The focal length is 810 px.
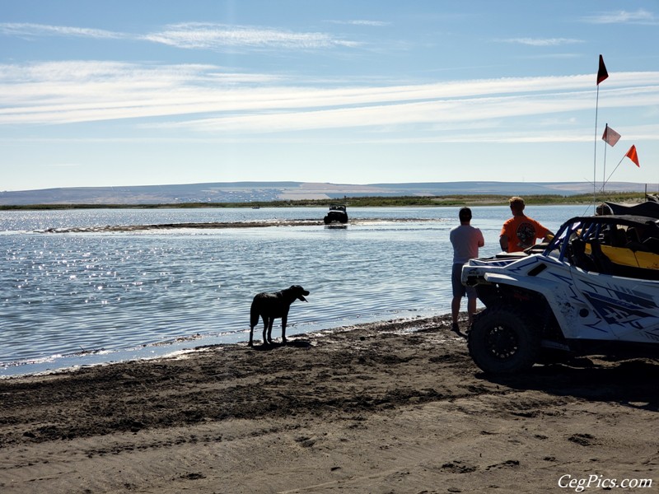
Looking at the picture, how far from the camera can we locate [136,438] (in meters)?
6.90

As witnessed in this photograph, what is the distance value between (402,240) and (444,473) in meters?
42.5

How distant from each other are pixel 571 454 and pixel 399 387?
2.72 metres

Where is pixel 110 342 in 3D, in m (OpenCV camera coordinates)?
(-3.63, 1.58, 13.48)

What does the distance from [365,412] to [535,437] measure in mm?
1681

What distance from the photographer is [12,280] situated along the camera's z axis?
26.5 metres

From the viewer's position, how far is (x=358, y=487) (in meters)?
5.58

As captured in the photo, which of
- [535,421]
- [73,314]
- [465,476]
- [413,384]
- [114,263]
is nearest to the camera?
[465,476]

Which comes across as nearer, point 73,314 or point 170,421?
point 170,421

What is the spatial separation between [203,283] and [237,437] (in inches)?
677

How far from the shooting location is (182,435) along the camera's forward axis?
6.96 m

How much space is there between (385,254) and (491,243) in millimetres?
8229

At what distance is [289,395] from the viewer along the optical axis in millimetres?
8391

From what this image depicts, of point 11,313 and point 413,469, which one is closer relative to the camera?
point 413,469

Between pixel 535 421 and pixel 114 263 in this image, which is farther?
pixel 114 263

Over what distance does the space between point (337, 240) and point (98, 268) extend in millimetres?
19038

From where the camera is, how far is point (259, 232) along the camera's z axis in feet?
205

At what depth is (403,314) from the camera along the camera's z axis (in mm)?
15562

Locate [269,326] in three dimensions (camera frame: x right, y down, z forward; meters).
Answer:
(-0.91, 1.21, 12.35)

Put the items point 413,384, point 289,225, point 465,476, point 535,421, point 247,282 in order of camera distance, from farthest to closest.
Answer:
point 289,225
point 247,282
point 413,384
point 535,421
point 465,476

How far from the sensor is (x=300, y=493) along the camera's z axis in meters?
5.47

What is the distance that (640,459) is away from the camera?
19.9ft

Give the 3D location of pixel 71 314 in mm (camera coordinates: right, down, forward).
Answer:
(-5613, 1459, 17625)
